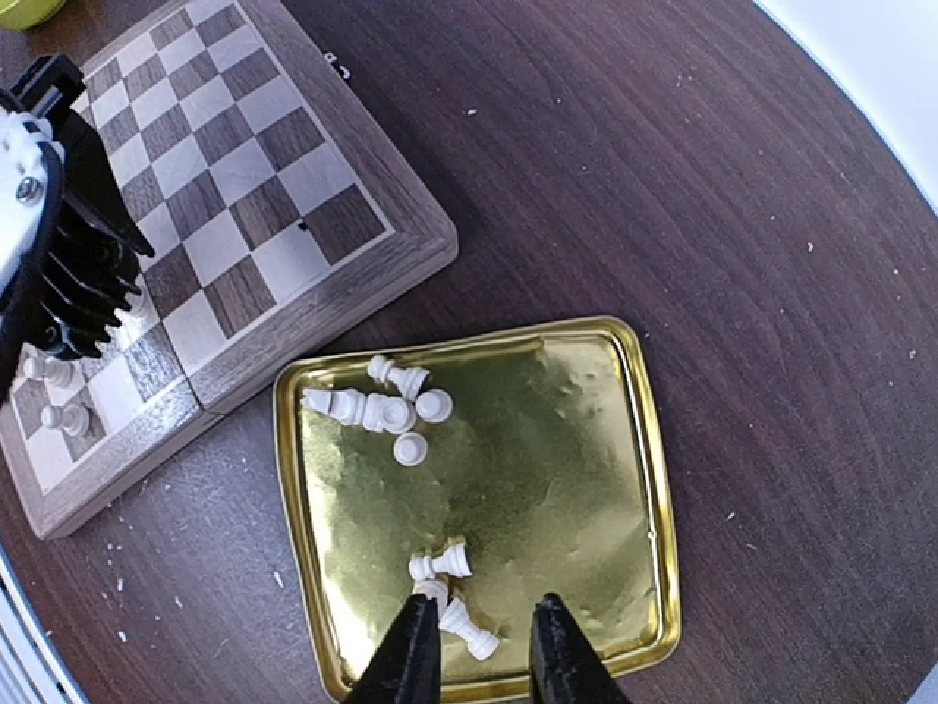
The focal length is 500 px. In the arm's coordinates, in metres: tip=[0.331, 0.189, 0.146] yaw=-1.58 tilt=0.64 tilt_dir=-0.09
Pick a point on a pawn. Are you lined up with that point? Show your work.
Pawn: at (450, 563)
Where the gripper would land if lowered straight down: (467, 530)
Gap right in the image ≈ -0.008 m
Gap up in the image ≈ -0.013 m
Image right, in the arm's axes = (cos(yaw), sin(yaw)) = (cos(-1.58), sin(-1.58)) = (-0.009, -1.000)
Image up, in the arm's axes = (-sin(yaw), cos(yaw)) = (1.000, -0.009)
Move = gap right × image right + gap up × image up = -0.008 × (-0.009, -1.000) + (-0.013) × (1.000, -0.009) = (-0.013, 0.008) m
New position = tip + move = (0.331, 0.189) + (-0.013, 0.008) = (0.318, 0.197) m
Length of the move = √((-0.013)² + 0.008²) = 0.015 m
Lined up (within 0.02 m)? 0.015 < 0.02, so yes
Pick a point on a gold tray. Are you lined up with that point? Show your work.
Gold tray: at (545, 473)
Where the gripper would land if lowered straight down: (467, 530)
Gap right in the image ≈ 0.038 m
Gap up in the image ≈ 0.026 m
Image right, in the arm's axes = (cos(yaw), sin(yaw)) = (cos(-1.58), sin(-1.58)) = (-0.009, -1.000)
Image up, in the arm's axes = (-sin(yaw), cos(yaw)) = (1.000, -0.009)
Move = gap right × image right + gap up × image up = 0.038 × (-0.009, -1.000) + 0.026 × (1.000, -0.009) = (0.026, -0.038) m
New position = tip + move = (0.331, 0.189) + (0.026, -0.038) = (0.357, 0.151) m
Length of the move = √(0.026² + (-0.038)²) = 0.046 m
Lined up (within 0.02 m)? 0.046 ≥ 0.02, so no
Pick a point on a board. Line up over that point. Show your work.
Board: at (287, 220)
Where the gripper would land if lowered straight down: (467, 530)
Gap right in the image ≈ -0.084 m
Gap up in the image ≈ 0.143 m
Image right, in the arm's axes = (cos(yaw), sin(yaw)) = (cos(-1.58), sin(-1.58)) = (-0.009, -1.000)
Image up, in the arm's axes = (-sin(yaw), cos(yaw)) = (1.000, -0.009)
Move = gap right × image right + gap up × image up = -0.084 × (-0.009, -1.000) + 0.143 × (1.000, -0.009) = (0.144, 0.083) m
New position = tip + move = (0.331, 0.189) + (0.144, 0.083) = (0.475, 0.272) m
Length of the move = √(0.144² + 0.083²) = 0.166 m
Lined up before the move (within 0.02 m)? 0.166 ≥ 0.02, so no
